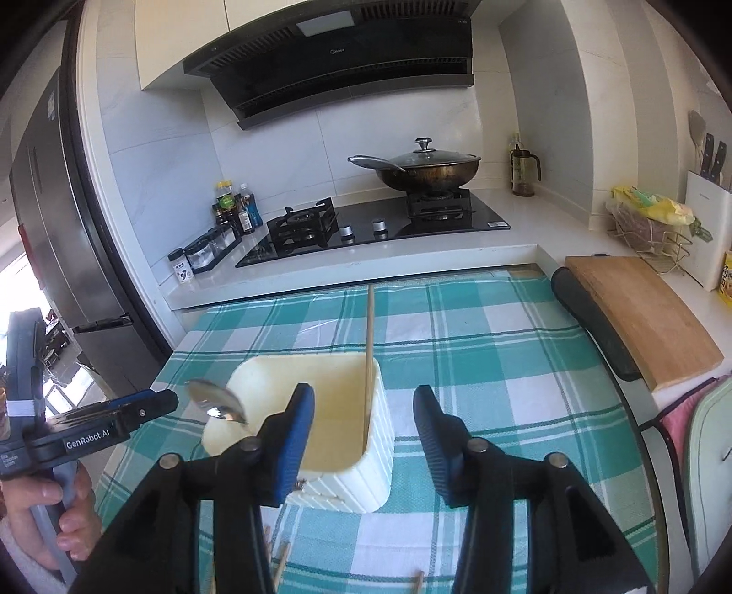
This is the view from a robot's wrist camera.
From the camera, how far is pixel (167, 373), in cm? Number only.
50.7
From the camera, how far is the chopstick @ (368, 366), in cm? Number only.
25.8
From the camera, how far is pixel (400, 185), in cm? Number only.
69.7
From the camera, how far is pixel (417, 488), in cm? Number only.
26.0
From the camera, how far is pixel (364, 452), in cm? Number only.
18.8
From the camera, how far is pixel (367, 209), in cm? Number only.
92.5
